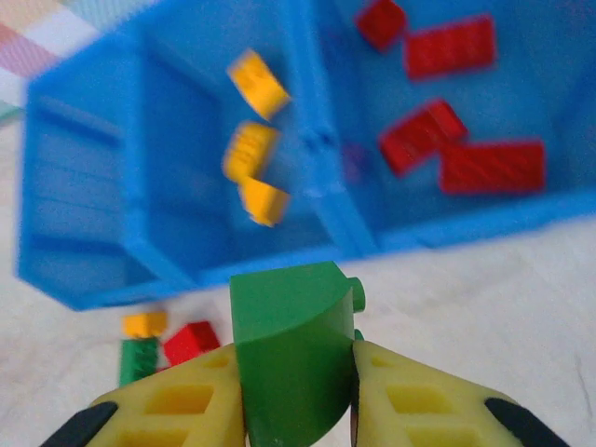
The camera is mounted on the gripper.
What's the depth to the tray near (326,205) in inches? No need to be exact. Reply in plain English. The depth is 9 inches.
Find the real distance, not the image one, between the green lego near (293,363) and the tray near (326,205). Answer in inches. No need to be exact. Reply in plain English. Somewhere around 6 inches.
How far does the green lego near (293,363) lie from the point of view of this shot in inches? No need to be exact. Reply in plain English. 3 inches.
